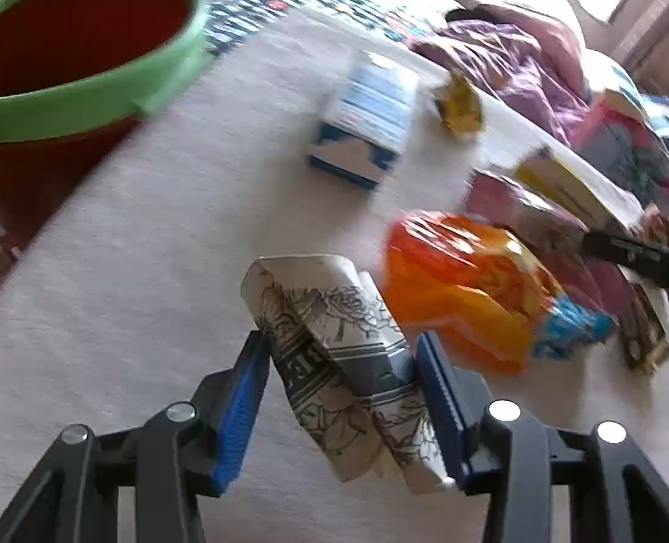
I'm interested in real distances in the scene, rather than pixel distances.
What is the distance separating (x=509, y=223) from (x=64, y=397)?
0.856ft

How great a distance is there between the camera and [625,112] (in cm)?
58.4

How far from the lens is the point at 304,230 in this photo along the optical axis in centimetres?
20.6

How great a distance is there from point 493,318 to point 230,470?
139 millimetres

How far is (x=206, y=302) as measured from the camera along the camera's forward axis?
0.555 ft

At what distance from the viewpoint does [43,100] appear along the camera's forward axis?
5.13 inches

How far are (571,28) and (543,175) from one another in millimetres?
1637

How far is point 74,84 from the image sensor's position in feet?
0.46

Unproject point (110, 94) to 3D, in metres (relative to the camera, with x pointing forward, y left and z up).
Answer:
(0.158, 0.120, 0.091)

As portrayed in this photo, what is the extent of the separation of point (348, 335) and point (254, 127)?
0.18m

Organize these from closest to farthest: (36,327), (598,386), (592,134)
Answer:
(36,327) < (598,386) < (592,134)

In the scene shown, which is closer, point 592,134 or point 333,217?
point 333,217

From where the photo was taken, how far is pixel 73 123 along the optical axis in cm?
15.0

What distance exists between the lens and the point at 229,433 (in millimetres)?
76

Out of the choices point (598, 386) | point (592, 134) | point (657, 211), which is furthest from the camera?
point (592, 134)

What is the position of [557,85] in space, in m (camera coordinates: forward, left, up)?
(1.115, -0.846, 0.694)

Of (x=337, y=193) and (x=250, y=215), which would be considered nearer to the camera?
(x=250, y=215)

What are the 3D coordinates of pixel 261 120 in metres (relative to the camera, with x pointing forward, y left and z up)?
(0.237, 0.050, 0.102)

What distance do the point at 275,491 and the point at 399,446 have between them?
0.253 ft

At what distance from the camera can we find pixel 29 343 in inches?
5.03

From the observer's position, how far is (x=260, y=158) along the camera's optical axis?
0.726 feet

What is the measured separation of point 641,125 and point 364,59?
2.444 feet

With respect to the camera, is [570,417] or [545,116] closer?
[570,417]
